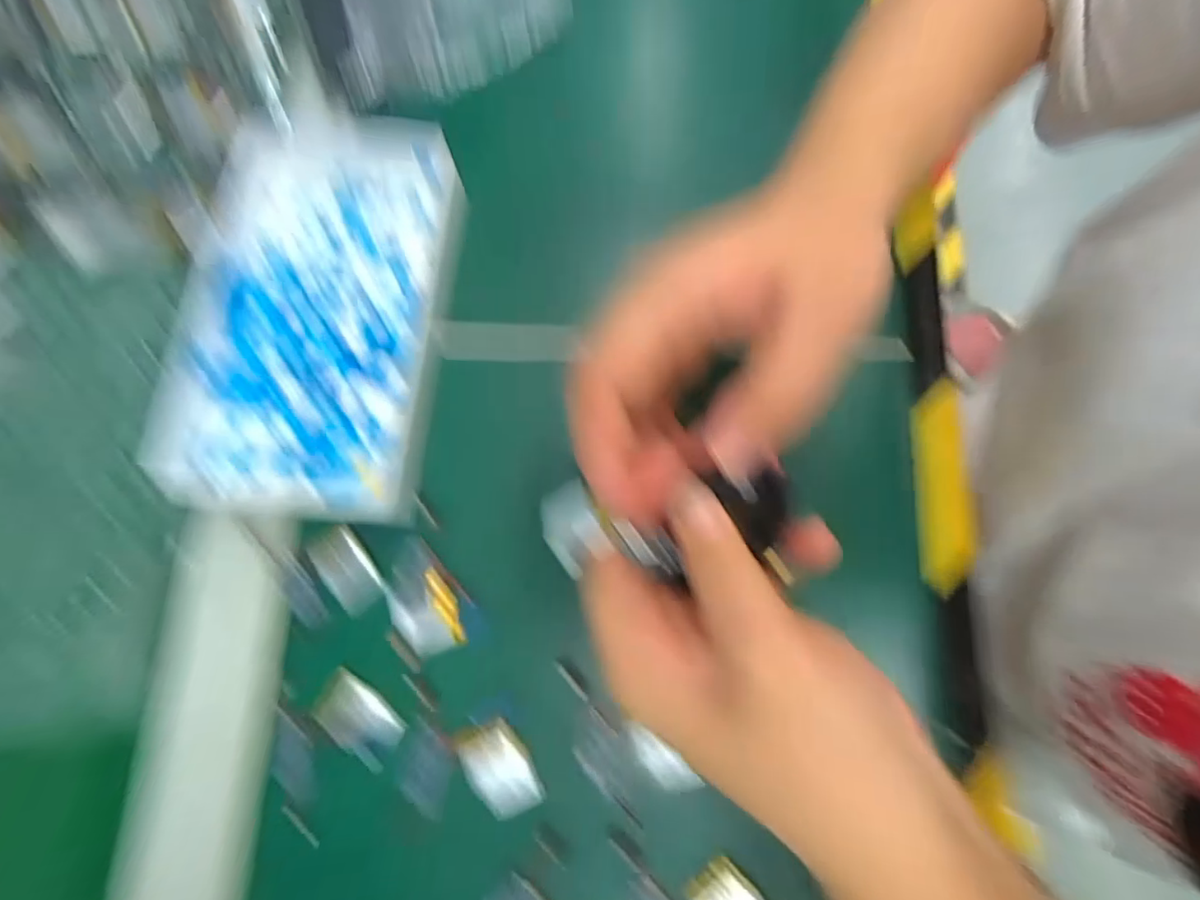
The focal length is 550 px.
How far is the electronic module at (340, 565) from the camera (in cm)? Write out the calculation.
Endpoints: (321, 534), (370, 606)
True span ≈ 3.8 cm
Span in pixels = √((370 − 321)² + (606 − 534)²) = 87 px
Depth = focal length × true span / span in pixels = 550 × 3.8 / 87 = 24.0 cm
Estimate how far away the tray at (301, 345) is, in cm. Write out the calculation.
Endpoints: (340, 123), (270, 515)
True span ≈ 19.2 cm
Span in pixels = √((340 − 270)² + (515 − 123)²) = 398 px
Depth = focal length × true span / span in pixels = 550 × 19.2 / 398 = 26.5 cm
